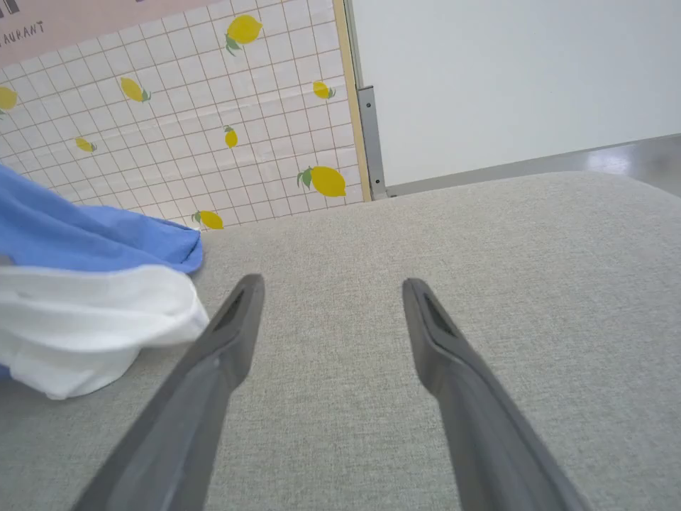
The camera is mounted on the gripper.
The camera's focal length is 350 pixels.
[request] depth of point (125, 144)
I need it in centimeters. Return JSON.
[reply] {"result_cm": 82.2}
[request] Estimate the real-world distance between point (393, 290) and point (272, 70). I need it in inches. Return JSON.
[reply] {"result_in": 26.9}
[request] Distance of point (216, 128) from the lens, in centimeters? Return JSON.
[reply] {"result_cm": 81.1}
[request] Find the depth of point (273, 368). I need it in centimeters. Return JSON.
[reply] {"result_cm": 20.6}
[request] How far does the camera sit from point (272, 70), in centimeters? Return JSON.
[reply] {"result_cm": 74.8}
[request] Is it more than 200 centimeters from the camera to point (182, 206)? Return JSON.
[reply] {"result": false}
